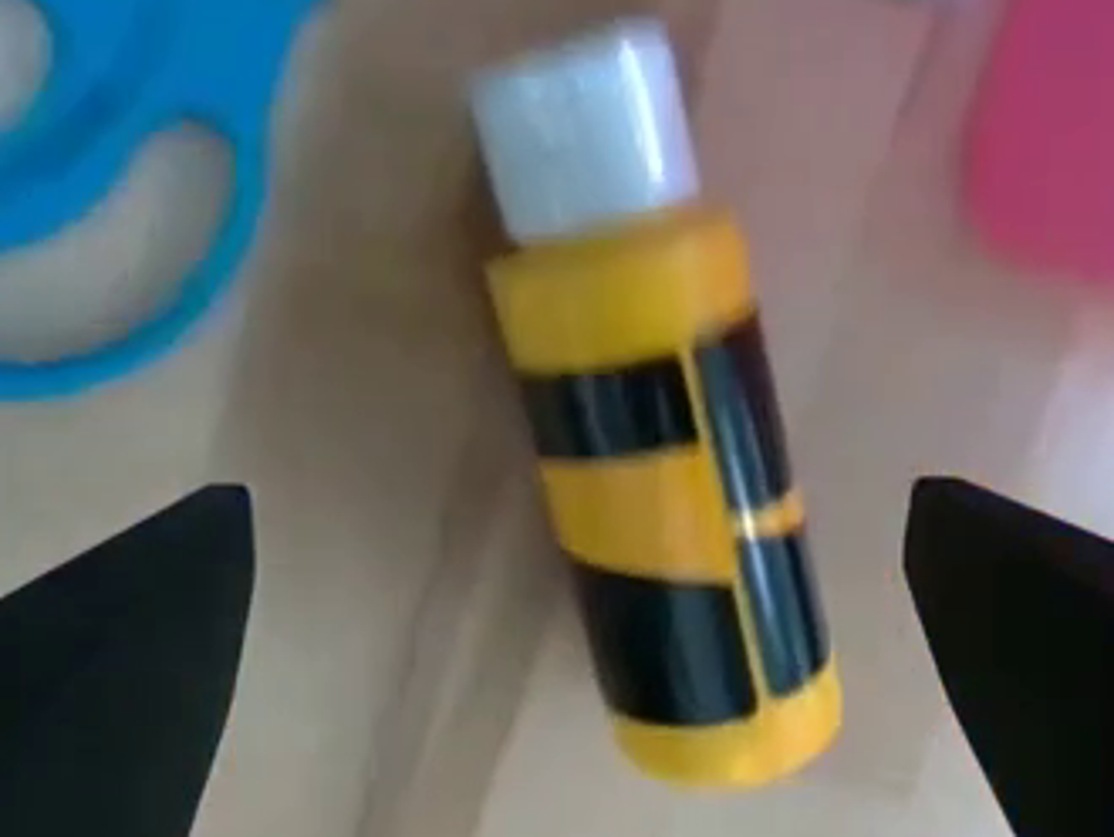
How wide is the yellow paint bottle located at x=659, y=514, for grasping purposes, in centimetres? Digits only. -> 3.3
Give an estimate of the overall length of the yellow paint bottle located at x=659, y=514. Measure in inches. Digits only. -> 4.0
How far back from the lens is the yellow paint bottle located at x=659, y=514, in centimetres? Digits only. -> 14.4
